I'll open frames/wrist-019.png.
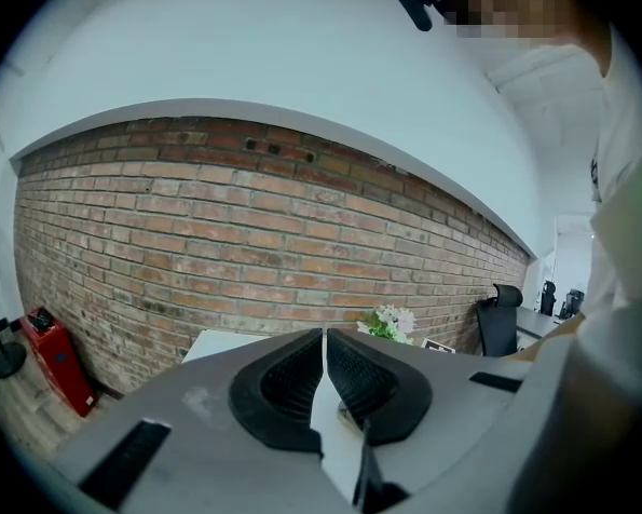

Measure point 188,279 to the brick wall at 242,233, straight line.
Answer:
9.2 inches
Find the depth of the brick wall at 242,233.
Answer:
18.1 inches
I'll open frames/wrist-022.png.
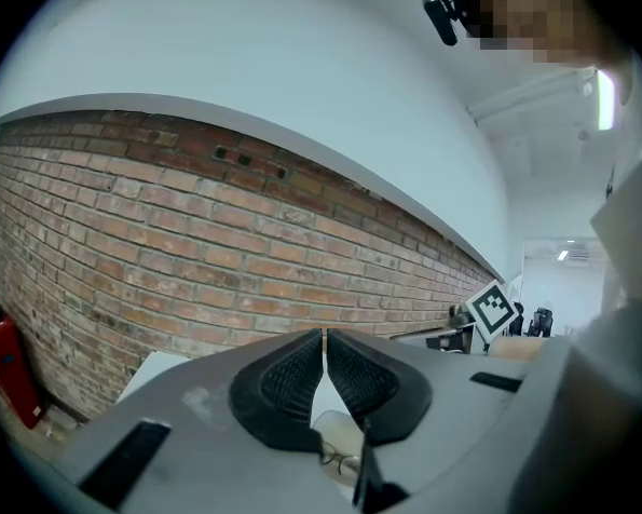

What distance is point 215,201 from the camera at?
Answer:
15.3 inches
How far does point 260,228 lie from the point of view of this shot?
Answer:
17.6 inches
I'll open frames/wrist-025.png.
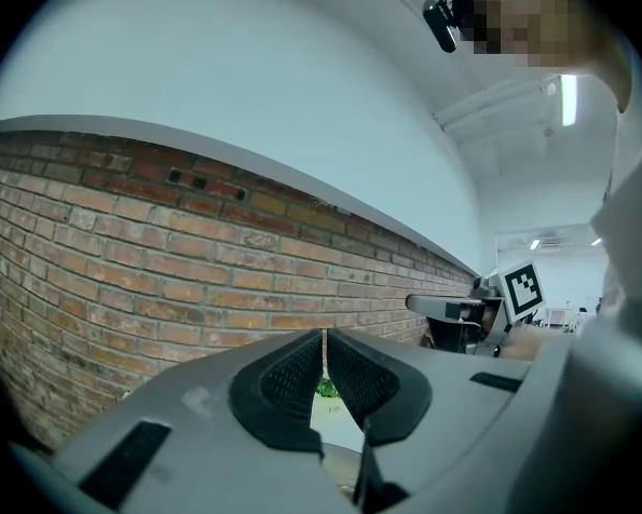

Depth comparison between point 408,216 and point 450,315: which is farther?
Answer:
point 408,216
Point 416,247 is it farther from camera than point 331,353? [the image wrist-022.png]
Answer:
yes
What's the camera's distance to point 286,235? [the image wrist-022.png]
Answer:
18.9 inches
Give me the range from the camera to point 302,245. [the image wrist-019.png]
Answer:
20.2 inches
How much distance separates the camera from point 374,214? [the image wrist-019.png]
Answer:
22.1 inches
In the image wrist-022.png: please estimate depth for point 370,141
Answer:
16.4 inches
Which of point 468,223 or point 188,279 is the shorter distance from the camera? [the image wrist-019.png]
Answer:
point 188,279
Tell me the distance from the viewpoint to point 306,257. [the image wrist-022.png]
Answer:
20.0 inches
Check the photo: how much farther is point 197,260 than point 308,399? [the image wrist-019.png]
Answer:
13.7 inches
